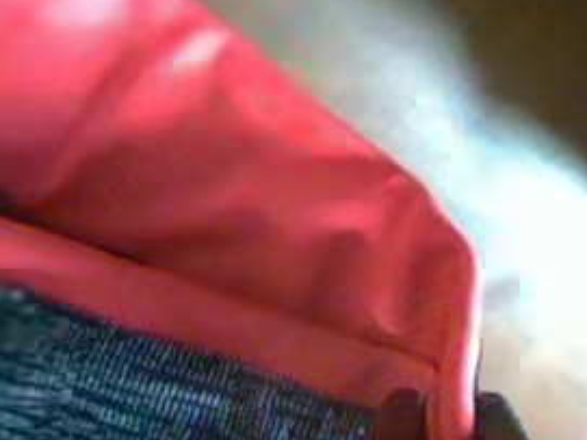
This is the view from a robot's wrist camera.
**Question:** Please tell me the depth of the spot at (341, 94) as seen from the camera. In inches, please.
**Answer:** 5.8 inches.

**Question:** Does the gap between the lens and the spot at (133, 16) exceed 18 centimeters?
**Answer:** Nope.

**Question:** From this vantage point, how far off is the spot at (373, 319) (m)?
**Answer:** It's roughly 0.140 meters from the lens.

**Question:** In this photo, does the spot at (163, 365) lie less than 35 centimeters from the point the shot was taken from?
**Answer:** Yep.

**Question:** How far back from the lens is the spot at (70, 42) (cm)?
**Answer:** I'd say 13.0 centimeters.

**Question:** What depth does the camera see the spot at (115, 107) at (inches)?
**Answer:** Around 5.3 inches.

